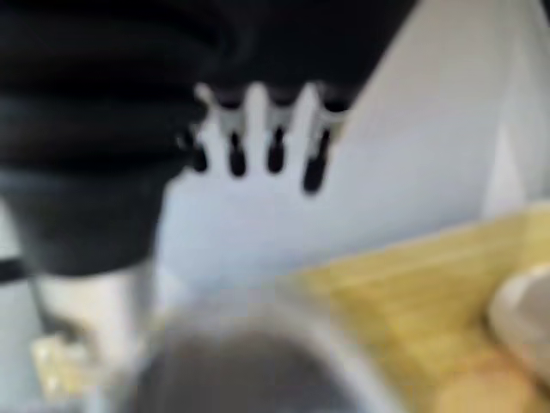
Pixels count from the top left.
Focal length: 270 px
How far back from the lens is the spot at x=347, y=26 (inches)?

roughly 2.4 inches

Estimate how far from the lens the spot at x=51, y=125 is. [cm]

roughly 4.8 centimetres

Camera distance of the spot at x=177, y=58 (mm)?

roughly 51 millimetres

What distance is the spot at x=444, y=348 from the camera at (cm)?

roughly 19.8 centimetres

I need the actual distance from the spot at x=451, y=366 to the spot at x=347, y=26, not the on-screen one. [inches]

roughly 9.1 inches

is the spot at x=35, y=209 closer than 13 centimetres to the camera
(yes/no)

yes

